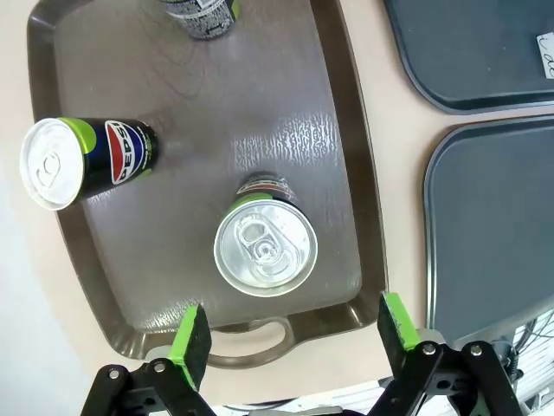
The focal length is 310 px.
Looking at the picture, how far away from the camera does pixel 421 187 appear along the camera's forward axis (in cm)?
27.1

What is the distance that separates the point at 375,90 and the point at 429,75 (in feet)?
0.189

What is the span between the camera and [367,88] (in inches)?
9.84

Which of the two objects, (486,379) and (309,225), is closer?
(486,379)

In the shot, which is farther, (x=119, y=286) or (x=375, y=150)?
(x=119, y=286)

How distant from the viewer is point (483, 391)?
0.065 metres

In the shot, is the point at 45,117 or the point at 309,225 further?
the point at 45,117

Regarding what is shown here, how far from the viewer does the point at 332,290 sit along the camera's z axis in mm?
293

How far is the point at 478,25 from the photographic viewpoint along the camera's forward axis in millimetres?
228

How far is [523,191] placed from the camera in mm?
273

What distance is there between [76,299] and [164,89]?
0.250 metres

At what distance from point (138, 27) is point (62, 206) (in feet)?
0.590

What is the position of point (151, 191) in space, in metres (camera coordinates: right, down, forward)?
(-0.112, -0.019, 0.265)

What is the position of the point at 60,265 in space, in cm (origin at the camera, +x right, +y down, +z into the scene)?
(-24.1, 5.9, 28.7)

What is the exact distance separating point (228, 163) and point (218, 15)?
0.397 ft

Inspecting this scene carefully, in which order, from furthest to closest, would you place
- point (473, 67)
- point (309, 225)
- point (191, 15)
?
point (473, 67), point (191, 15), point (309, 225)

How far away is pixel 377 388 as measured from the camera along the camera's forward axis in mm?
524

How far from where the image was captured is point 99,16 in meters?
0.221

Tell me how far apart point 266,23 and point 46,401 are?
638mm

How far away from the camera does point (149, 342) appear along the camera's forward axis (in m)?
0.298

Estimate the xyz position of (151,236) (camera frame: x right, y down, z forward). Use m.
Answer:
(-0.117, 0.022, 0.276)

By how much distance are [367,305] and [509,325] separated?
23.1 centimetres

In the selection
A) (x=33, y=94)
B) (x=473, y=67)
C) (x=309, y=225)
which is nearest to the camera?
(x=309, y=225)
